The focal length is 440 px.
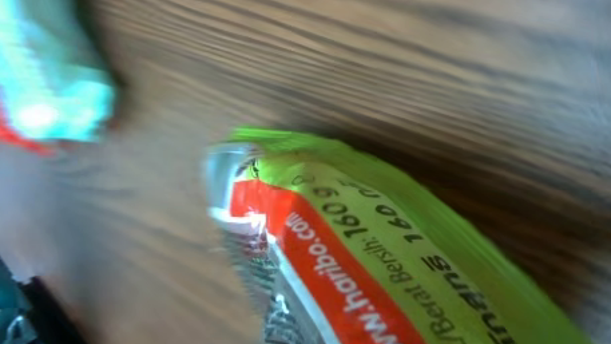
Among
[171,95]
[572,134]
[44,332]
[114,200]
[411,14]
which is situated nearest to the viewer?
[572,134]

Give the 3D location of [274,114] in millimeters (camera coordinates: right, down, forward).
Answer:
(-11, -21, 163)

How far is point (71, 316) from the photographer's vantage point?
0.43 metres

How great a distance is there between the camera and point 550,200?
102mm

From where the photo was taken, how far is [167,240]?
0.816 ft

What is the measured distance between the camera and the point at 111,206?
11.53 inches

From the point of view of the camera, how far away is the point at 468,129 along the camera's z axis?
0.369 ft

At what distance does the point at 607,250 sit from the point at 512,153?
0.03 meters

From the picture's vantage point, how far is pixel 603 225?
95mm

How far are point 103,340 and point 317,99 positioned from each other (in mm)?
333

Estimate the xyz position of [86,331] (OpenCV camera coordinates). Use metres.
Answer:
(-0.198, 0.144, 0.403)

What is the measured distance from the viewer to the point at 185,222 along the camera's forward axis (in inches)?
9.03

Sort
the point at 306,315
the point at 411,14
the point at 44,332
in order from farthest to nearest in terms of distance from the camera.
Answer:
the point at 44,332
the point at 411,14
the point at 306,315

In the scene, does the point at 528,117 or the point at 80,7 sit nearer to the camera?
the point at 528,117

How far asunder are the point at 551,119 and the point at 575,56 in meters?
0.01

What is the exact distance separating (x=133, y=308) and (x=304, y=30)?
0.821ft

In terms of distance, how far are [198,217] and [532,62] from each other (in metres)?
0.17

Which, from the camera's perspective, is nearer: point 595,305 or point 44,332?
point 595,305

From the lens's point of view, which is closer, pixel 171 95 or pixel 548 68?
pixel 548 68

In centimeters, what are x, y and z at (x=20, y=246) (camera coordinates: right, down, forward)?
(-32.0, 8.4, 50.5)

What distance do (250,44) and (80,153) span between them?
0.20m

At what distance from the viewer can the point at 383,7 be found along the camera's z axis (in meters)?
0.12

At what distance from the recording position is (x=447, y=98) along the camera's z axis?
0.376ft
